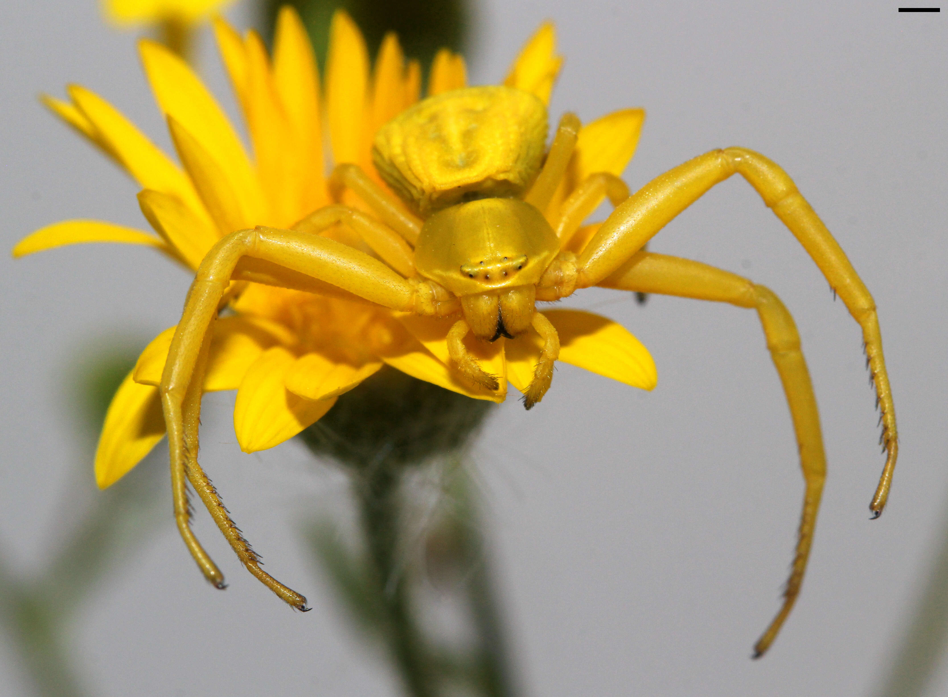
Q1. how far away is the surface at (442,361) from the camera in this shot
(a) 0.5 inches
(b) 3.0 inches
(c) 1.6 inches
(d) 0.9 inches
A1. c

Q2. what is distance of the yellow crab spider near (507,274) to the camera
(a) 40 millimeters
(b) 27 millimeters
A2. a

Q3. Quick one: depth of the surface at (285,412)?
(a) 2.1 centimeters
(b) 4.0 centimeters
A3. b

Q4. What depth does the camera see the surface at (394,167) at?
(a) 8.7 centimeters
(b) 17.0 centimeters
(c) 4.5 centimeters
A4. c

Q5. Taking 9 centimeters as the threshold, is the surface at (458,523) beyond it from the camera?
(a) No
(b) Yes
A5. a

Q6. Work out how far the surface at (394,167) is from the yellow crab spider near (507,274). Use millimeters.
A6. 8 millimeters

